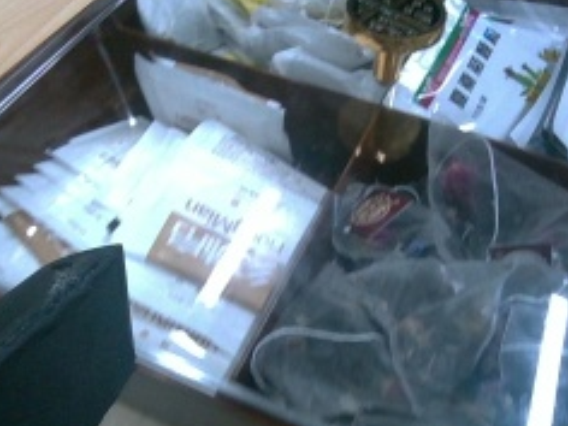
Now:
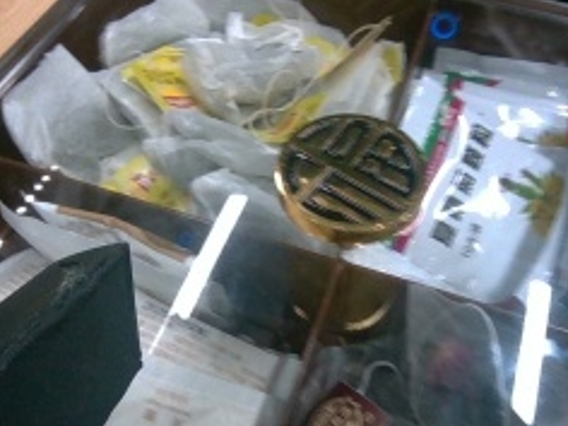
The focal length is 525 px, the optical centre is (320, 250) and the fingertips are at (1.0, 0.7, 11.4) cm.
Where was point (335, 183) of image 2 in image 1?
[384, 15]
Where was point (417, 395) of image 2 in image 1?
[433, 192]
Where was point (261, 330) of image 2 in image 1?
[314, 169]
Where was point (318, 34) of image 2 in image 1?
out of view
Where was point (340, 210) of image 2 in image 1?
[388, 29]
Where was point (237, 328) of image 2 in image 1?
[297, 164]
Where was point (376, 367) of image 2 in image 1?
[400, 189]
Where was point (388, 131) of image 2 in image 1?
out of view
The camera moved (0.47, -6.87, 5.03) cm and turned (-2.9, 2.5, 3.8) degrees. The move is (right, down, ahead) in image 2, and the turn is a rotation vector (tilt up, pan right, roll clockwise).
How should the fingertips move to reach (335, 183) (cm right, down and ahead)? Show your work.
Same point in image 1: (384, 15)
Lens distortion: small
Without the rotation = (384, 15) rotated by (2.9, -2.5, -3.8) degrees = (345, -20)
Disparity in y = -20 − 183 = -203 px
Pixels from centre = -20 − 250 = -270 px
Depth = (focal length × move down − pixels from centre × move ahead) ÷ disparity = (525 × (-6.87) − (-270) × 5.03) ÷ (-203) = (-3606.75 − (-1358.1)) ÷ (-203) = -2248.65 ÷ (-203) = 11.1 cm
Right of the camera = (x − centre x) × depth ÷ focal length = (335 − 320) × 11.1 ÷ 525 = 0.3 cm
Down from the camera = (y − centre y) × depth ÷ focal length = (183 − 250) × 11.1 ÷ 525 = -1.4 cm
From the fingertips = (right, down, depth) − fingertips = (0.3, -1.4, 11.1) − (1.0, 0.7, 11.4) = (-0.7, -2.1, -0.3) cm
Is that point where the fingertips would close? no
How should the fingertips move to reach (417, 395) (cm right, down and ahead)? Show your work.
Same point in image 1: (433, 192)
Lens distortion: small
Without the rotation = (433, 192) rotated by (2.9, -2.5, -3.8) degrees = (405, 159)
Disparity in y = 159 − 395 = -236 px
Pixels from centre = 159 − 250 = -91 px
Depth = (focal length × move down − pixels from centre × move ahead) ÷ disparity = (525 × (-6.87) − (-91) × 5.03) ÷ (-236) = (-3606.75 − (-457.73)) ÷ (-236) = -3149.02 ÷ (-236) = 13.3 cm
Right of the camera = (x − centre x) × depth ÷ focal length = (417 − 320) × 13.3 ÷ 525 = 2.5 cm
Down from the camera = (y − centre y) × depth ÷ focal length = (395 − 250) × 13.3 ÷ 525 = 3.7 cm
From the fingertips = (right, down, depth) − fingertips = (2.5, 3.7, 13.3) − (1.0, 0.7, 11.4) = (1.5, 3.0, 1.9) cm
Is that point where the fingertips would close? no
